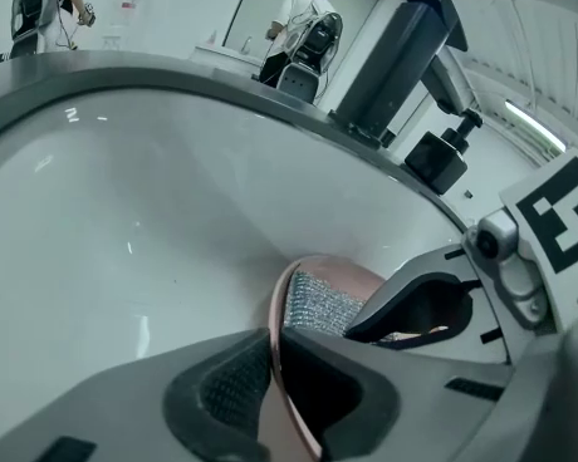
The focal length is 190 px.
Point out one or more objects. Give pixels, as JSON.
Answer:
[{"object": "scrubber", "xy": [319, 303]}]

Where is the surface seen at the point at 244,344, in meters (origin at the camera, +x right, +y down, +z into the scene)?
(-0.022, 0.057, 0.084)

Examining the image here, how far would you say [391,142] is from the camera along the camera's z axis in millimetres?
3418

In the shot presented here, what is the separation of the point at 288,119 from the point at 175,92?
0.076m

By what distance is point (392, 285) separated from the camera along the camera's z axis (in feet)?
0.489

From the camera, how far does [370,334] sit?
13.9 centimetres

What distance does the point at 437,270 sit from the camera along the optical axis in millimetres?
124

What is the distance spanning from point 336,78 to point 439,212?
286.8 centimetres

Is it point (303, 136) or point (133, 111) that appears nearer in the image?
point (133, 111)

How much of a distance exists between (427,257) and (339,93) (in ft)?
9.894

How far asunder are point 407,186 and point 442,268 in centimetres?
12.4

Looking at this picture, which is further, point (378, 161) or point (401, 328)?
point (378, 161)

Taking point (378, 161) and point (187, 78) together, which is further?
point (378, 161)

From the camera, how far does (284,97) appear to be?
0.486 feet

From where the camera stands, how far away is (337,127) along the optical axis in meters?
0.149

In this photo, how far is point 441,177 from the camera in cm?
24.5

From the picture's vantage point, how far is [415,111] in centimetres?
291.4

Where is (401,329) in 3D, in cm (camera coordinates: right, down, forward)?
(9.6, 8.1, 13.7)
